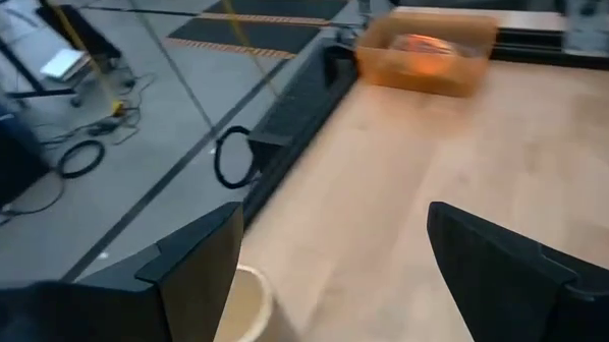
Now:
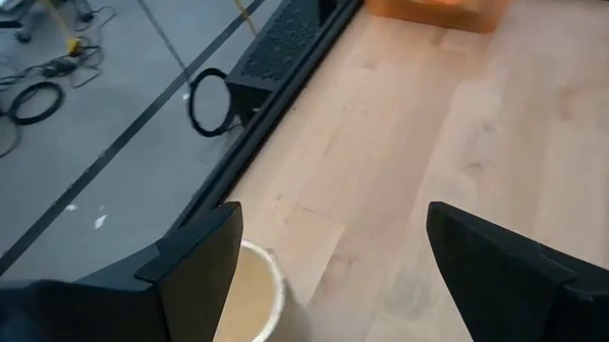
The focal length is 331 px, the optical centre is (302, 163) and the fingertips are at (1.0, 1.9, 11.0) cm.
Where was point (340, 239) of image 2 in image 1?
[332, 274]
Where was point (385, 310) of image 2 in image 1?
[369, 336]
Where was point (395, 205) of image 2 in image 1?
[380, 244]
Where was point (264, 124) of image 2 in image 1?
[275, 176]
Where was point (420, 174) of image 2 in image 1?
[403, 219]
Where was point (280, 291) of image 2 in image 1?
[267, 301]
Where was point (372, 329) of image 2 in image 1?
out of view
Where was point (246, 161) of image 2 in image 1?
[258, 207]
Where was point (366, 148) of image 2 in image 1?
[358, 196]
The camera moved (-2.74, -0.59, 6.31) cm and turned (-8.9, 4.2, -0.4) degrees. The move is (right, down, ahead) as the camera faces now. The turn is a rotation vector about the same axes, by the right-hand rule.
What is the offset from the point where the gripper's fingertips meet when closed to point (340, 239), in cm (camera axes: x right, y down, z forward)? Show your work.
Match in image 1: (332, 274)
Lens distortion: small
Without the rotation = (332, 274) rotated by (8.9, -4.2, 0.4) degrees = (306, 219)
Shift in x = 306 − 340 = -34 px
Pixels from centre = 306 − 302 = 4 px
Depth = (focal length × move right − pixels from centre × move ahead) / shift = (331 × (-2.74) − 4 × 6.31) / (-34) = (-906.94 − 25.24) / (-34) = -932.18 / (-34) = 27.4 cm
Right of the camera = (x − centre x) × depth / focal length = (340 − 302) × 27.4 / 331 = 3.1 cm
Down from the camera = (y − centre y) × depth / focal length = (239 − 163) × 27.4 / 331 = 6.3 cm
From the fingertips = (right, down, depth) − fingertips = (3.1, 6.3, 27.4) − (1.0, 1.9, 11.0) = (2.1, 4.4, 16.4) cm
If I closed now, would that point be between the fingertips? no
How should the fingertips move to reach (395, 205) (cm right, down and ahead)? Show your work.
Match in image 1: (380, 244)
Lens distortion: small
Without the rotation = (380, 244) rotated by (8.9, -4.2, 0.4) degrees = (353, 191)
Shift in x = 353 − 395 = -42 px
Pixels from centre = 353 − 302 = 51 px
Depth = (focal length × move right − pixels from centre × move ahead) / shift = (331 × (-2.74) − 51 × 6.31) / (-42) = (-906.94 − 321.81) / (-42) = -1228.75 / (-42) = 29.3 cm
Right of the camera = (x − centre x) × depth / focal length = (395 − 302) × 29.3 / 331 = 8.2 cm
Down from the camera = (y − centre y) × depth / focal length = (205 − 163) × 29.3 / 331 = 3.7 cm
From the fingertips = (right, down, depth) − fingertips = (8.2, 3.7, 29.3) − (1.0, 1.9, 11.0) = (7.2, 1.8, 18.3) cm
If I closed now, would that point be between the fingertips? no
